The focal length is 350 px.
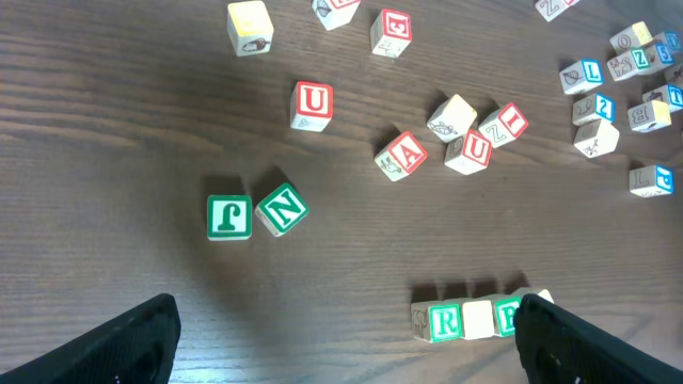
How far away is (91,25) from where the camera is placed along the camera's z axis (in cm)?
27.0

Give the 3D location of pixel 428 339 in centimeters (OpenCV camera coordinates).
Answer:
(6.8, 12.0, 28.2)

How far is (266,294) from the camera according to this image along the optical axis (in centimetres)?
27.2

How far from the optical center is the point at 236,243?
27.2 centimetres

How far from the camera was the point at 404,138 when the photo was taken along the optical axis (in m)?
0.305

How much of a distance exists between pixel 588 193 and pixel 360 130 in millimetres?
295

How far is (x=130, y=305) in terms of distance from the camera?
9.48 inches

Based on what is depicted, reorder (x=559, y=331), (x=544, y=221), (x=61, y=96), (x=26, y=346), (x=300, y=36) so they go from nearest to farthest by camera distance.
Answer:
1. (x=559, y=331)
2. (x=26, y=346)
3. (x=61, y=96)
4. (x=300, y=36)
5. (x=544, y=221)

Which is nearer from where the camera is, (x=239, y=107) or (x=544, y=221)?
(x=239, y=107)

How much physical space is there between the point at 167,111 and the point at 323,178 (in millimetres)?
138

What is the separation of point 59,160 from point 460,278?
1.124ft

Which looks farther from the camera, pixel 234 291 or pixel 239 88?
pixel 239 88

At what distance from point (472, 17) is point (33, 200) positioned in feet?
1.498

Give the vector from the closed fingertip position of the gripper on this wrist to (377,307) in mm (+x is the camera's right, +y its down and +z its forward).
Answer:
(29, 65, 204)

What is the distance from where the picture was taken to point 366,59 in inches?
13.63

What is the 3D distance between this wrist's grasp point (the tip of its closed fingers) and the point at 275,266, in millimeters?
193

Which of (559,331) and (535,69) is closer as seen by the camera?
(559,331)

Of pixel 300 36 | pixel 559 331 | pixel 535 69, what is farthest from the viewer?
pixel 535 69

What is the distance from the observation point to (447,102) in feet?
1.090

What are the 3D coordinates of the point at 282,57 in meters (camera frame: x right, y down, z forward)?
(-0.057, -0.124, 0.317)

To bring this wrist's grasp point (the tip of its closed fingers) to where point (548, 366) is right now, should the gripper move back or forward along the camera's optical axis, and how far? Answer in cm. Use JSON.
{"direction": "back", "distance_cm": 1.8}

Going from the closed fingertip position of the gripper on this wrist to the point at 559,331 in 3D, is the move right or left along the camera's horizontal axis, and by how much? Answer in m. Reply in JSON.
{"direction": "right", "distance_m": 0.048}

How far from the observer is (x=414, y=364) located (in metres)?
0.299

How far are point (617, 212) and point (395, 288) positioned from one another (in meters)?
0.317

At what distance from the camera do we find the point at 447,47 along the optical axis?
38.5cm

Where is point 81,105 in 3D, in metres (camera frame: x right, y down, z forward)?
(-0.196, -0.066, 0.256)

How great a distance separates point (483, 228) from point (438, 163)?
0.081 metres
